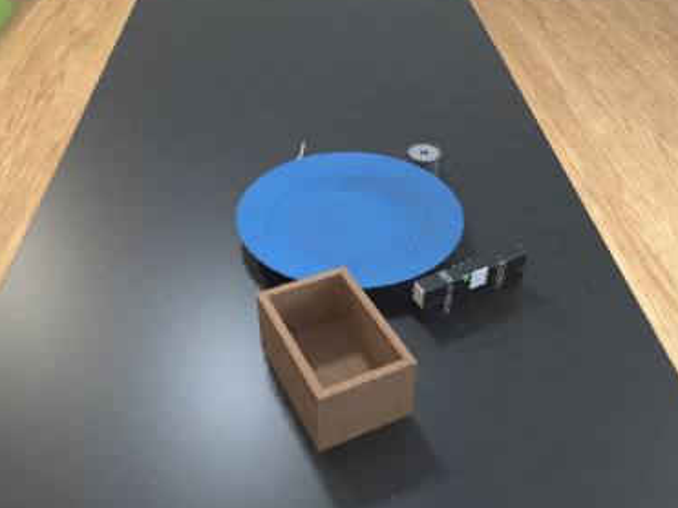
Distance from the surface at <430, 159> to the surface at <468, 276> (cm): 18.6
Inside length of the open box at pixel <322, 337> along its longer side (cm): 9.4
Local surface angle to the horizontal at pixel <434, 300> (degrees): 89
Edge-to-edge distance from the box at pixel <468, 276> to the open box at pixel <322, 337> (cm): 5.1
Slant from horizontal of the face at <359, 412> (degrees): 90
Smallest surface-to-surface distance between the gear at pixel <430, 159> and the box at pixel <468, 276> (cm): 15.2
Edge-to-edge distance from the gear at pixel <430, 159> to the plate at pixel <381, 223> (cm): 0.7
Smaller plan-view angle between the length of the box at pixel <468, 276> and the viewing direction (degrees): 61
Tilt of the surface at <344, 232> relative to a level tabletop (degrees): 0
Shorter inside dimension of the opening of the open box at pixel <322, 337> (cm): 5.8
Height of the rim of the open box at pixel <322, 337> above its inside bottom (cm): 4.8
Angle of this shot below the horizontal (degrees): 40
